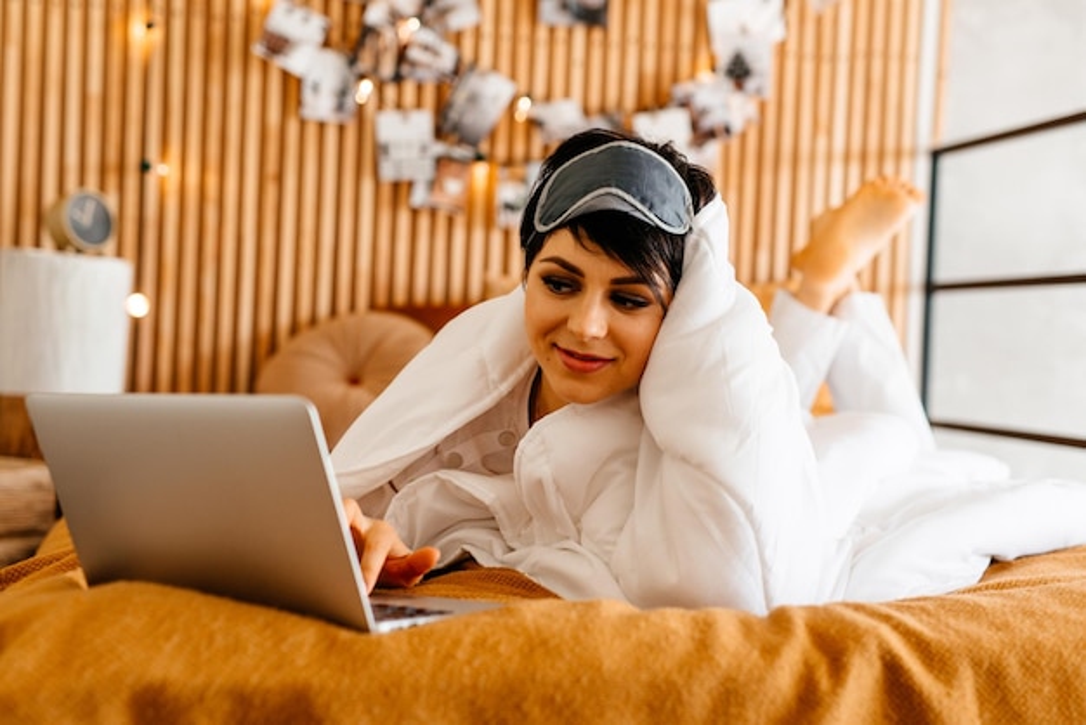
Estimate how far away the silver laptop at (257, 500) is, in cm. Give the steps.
Edges: (67, 526), (490, 603)
Physical size ≈ 35.1 cm
Apparent size = √((490 − 67)² + (603 − 526)²) = 430 px
Focal length ≈ 1180 px
Distance from the camera = focal length × physical size ÷ apparent size = 1180 × 35.1 ÷ 430 = 96.3 cm
